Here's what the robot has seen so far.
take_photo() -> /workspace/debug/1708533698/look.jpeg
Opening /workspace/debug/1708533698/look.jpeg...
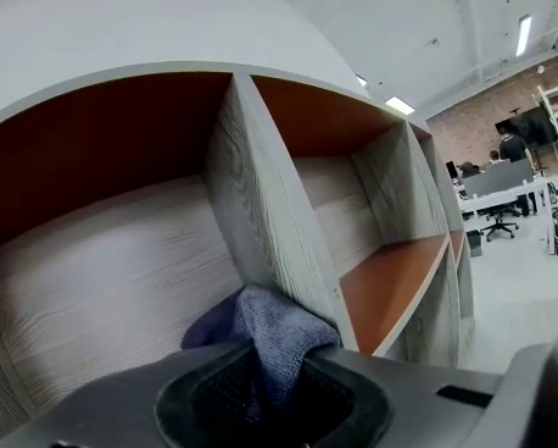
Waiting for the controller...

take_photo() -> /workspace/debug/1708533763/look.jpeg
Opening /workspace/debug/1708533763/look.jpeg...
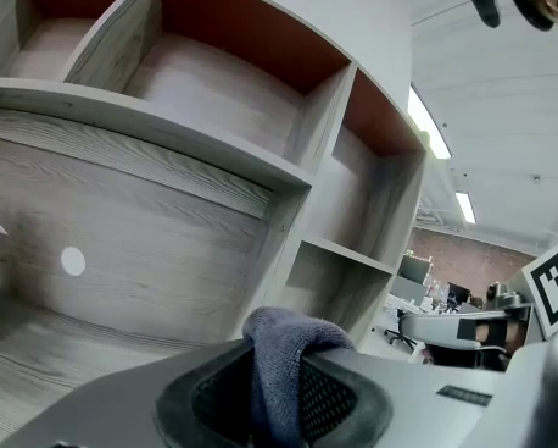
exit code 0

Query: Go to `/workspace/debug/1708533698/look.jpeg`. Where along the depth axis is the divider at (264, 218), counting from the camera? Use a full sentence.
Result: In camera coordinates, the divider at (264, 218) has a depth of 11.5 cm.
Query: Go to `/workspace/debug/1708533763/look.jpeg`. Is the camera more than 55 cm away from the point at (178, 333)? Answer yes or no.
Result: No
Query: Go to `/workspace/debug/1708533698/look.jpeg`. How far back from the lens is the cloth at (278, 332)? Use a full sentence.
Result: The cloth at (278, 332) has a depth from the camera of 7.6 cm.
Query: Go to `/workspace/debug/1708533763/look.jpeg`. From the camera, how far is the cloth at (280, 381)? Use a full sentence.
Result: The scene depth at the cloth at (280, 381) is 6.9 cm.
